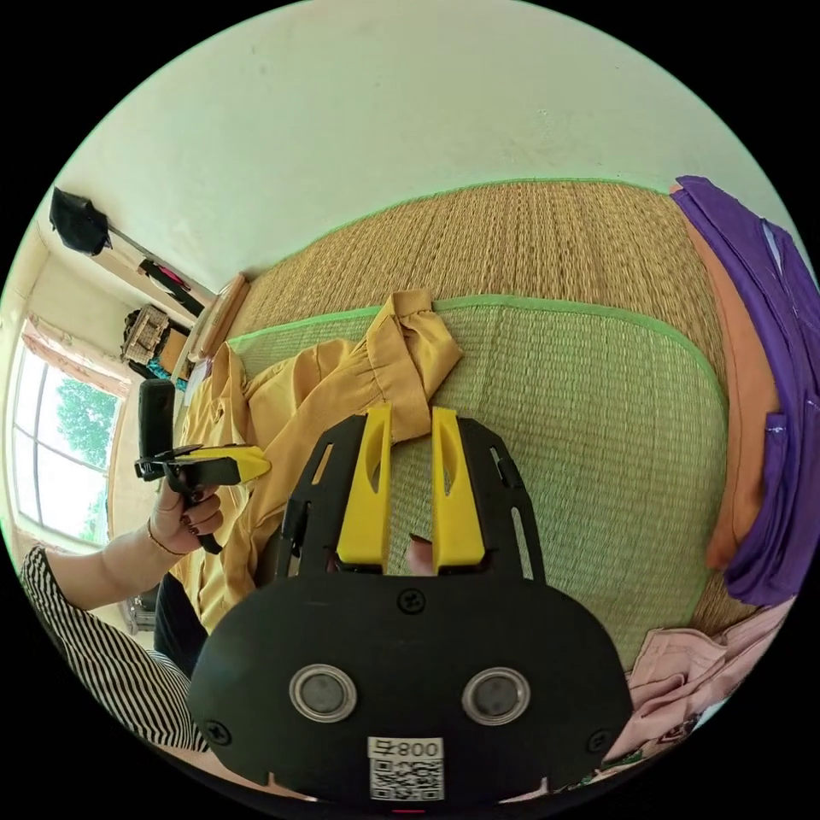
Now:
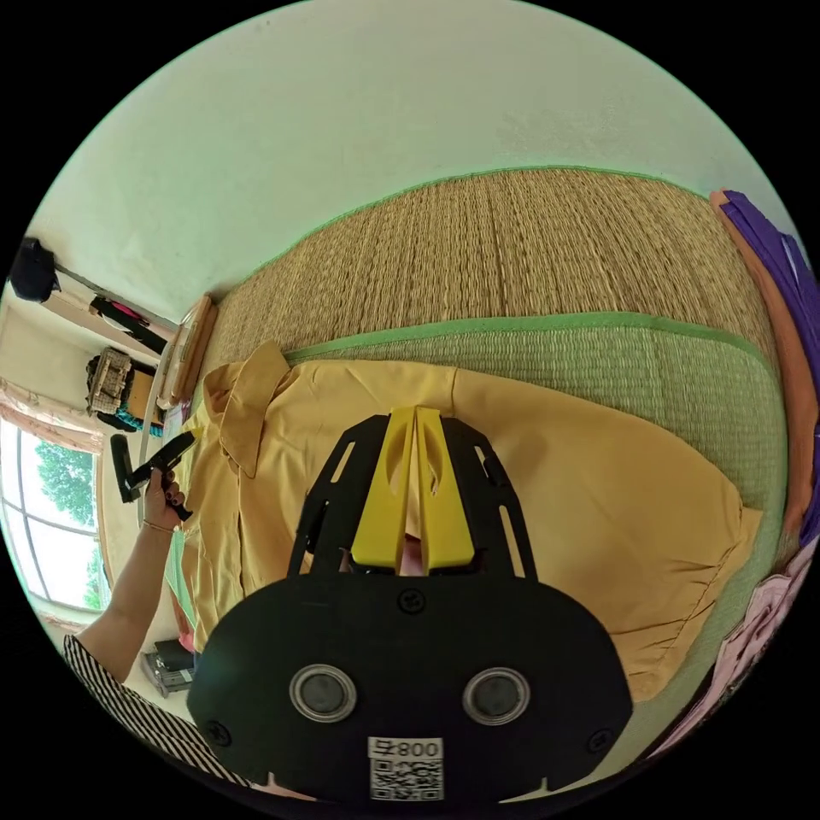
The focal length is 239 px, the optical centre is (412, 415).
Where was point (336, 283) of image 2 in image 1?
[323, 278]
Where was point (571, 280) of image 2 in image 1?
[457, 275]
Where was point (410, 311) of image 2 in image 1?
[352, 301]
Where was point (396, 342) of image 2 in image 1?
[338, 321]
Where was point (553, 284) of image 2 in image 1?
[442, 280]
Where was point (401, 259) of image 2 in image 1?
[362, 263]
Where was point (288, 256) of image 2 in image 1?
[303, 252]
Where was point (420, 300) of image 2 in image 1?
[360, 293]
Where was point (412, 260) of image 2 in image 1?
[366, 265]
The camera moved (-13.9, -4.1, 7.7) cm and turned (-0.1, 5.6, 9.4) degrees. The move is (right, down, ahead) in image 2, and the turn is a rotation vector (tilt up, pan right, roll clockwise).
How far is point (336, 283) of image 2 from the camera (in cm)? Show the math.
In image 1: (323, 278)
Lens distortion: too large to triangulate
Estimated depth ~ 28.8 cm
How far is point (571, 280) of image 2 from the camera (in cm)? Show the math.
In image 1: (457, 275)
Lens distortion: too large to triangulate
Estimated depth ~ 16.2 cm
